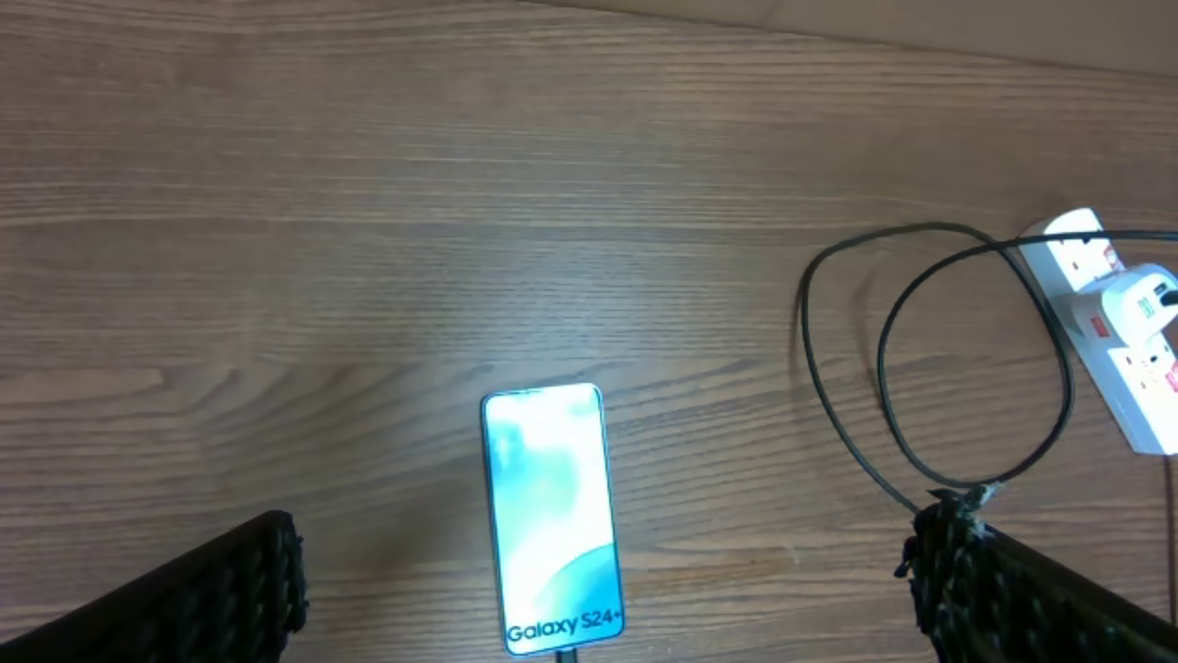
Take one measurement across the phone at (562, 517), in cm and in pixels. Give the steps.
True size: about 7.5 cm
Edge pixels: (491, 525), (612, 513)
Apparent size = sqrt((612 - 491)^2 + (525 - 513)^2) = 122 px
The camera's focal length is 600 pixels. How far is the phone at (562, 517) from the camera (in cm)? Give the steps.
Distance from the camera = focal length * true size / apparent size = 600 * 7.5 / 122 = 36.9 cm
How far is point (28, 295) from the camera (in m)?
0.329
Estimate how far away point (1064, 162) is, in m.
0.510
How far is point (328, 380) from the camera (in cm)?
35.8
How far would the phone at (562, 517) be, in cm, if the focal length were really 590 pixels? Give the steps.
Distance from the camera = focal length * true size / apparent size = 590 * 7.5 / 122 = 36.3 cm
